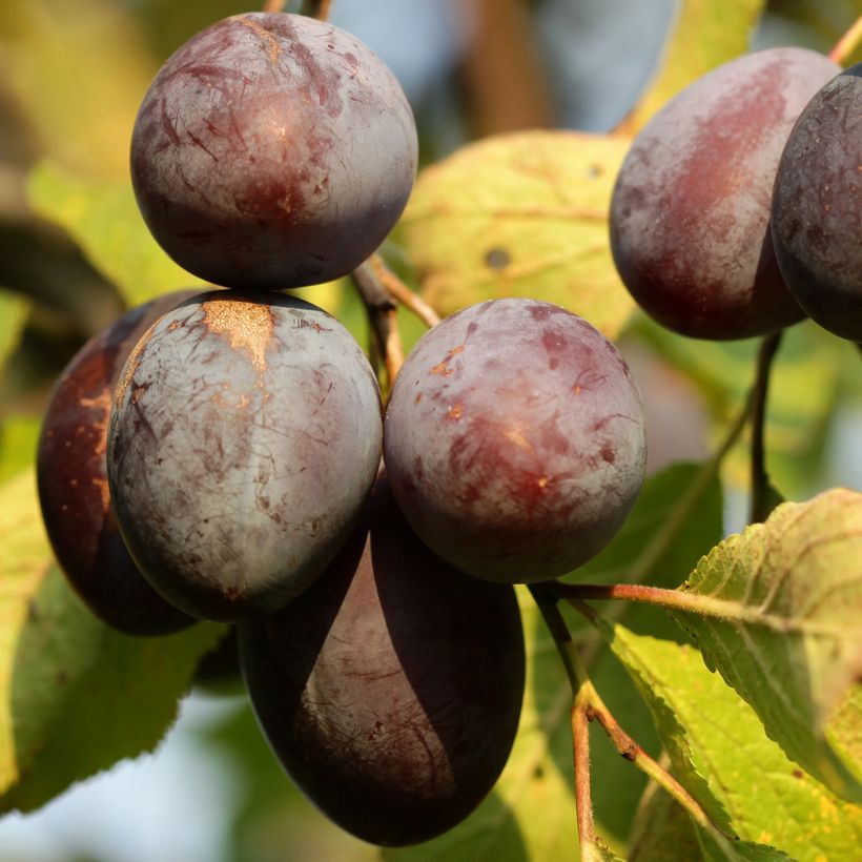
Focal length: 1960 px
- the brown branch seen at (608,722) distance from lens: 25 cm
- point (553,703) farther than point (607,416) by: 9 cm
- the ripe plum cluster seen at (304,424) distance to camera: 23 cm
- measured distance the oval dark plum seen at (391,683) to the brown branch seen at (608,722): 3 cm
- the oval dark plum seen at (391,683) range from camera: 24 cm
